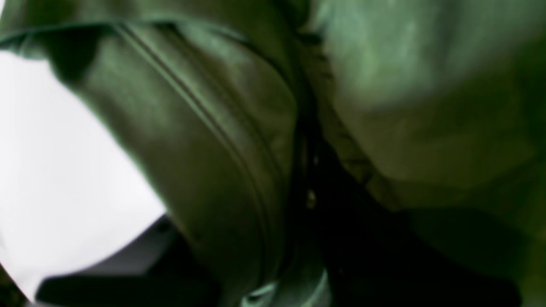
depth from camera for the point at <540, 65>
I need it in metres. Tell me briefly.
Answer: The estimated depth of the point at <540, 65> from the camera is 0.068 m.
